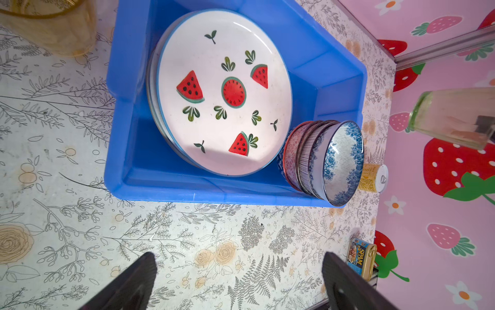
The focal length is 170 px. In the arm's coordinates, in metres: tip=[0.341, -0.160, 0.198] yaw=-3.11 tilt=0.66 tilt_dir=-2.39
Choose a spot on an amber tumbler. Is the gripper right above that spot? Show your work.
Amber tumbler: at (51, 26)
Going straight down, the gripper lands at: (173, 193)
Error right in the image ~ -0.097 m
Error up in the image ~ 0.143 m
Image right, in the arm's axes = (cos(yaw), sin(yaw)) = (cos(-3.11), sin(-3.11)) = (-1.000, -0.032)
Image up, in the arm's axes = (-sin(yaw), cos(yaw)) = (0.032, -1.000)
Move = error right * image right + error up * image up = -0.097 * (-1.000, -0.032) + 0.143 * (0.032, -1.000) = (0.102, -0.140) m
Target = tip + move = (0.341, -0.160) + (0.102, -0.140) = (0.443, -0.300) m
Distance to move = sqrt(0.102**2 + (-0.140)**2) = 0.173 m
Lined up (within 0.02 m)? 0.173 >= 0.02, so no
